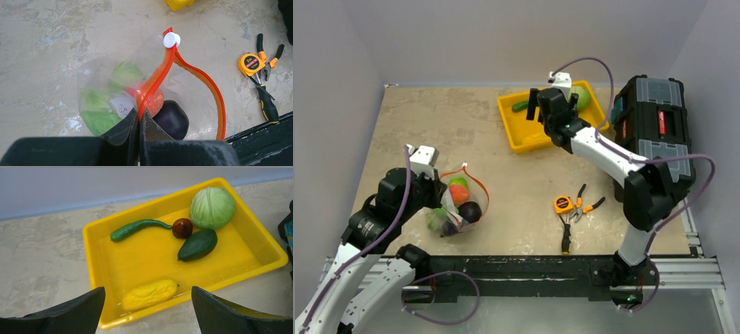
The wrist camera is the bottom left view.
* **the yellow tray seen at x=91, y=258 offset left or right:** 4.9 in left
